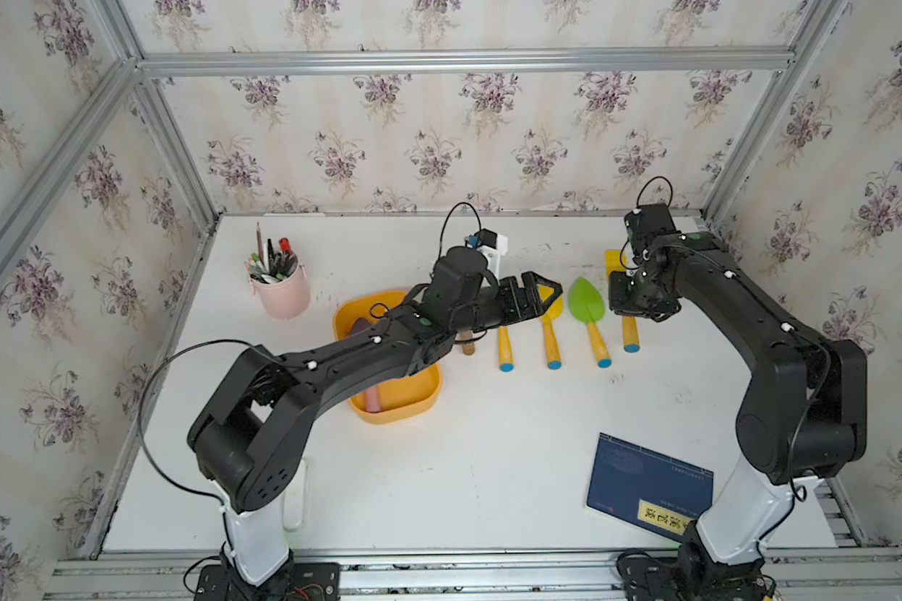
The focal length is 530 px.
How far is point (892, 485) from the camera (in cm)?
80.8
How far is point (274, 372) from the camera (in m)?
0.510
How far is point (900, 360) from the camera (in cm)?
80.2
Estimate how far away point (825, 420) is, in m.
0.499
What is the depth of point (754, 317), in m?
0.543
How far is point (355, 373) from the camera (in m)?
0.555
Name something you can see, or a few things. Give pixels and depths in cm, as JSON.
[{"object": "blue book", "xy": [660, 492], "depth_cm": 83.6}, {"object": "pink pen cup", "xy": [276, 277], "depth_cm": 95.6}]
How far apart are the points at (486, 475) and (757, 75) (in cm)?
90.2
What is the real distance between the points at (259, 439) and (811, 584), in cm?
82.0
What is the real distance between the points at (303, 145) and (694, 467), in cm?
96.0
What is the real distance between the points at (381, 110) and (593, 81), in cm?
42.4
